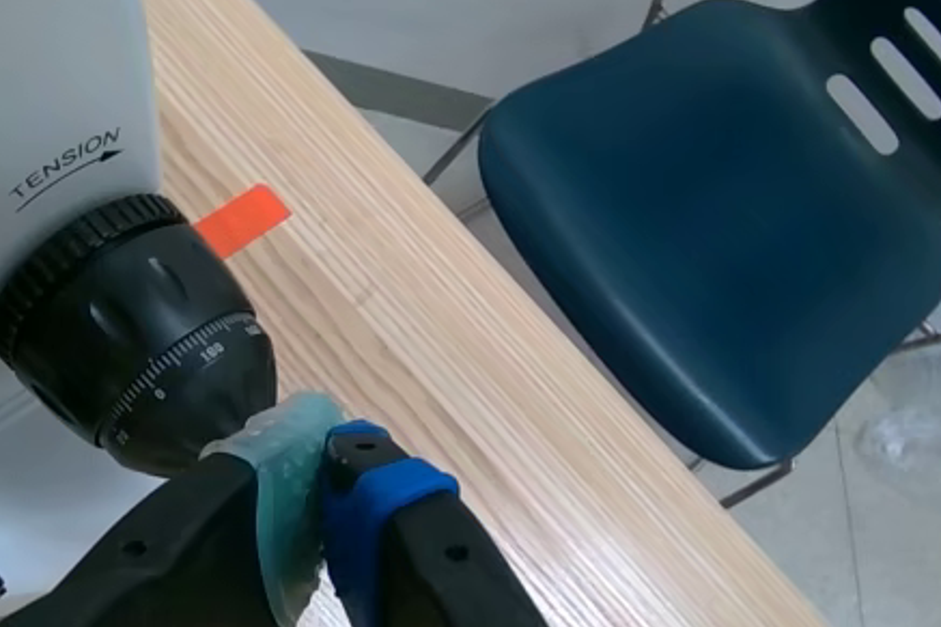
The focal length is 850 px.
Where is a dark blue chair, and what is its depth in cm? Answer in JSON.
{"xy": [711, 201], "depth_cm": 84.4}
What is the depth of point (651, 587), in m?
0.365
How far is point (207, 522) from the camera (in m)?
0.097
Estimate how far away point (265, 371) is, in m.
0.197
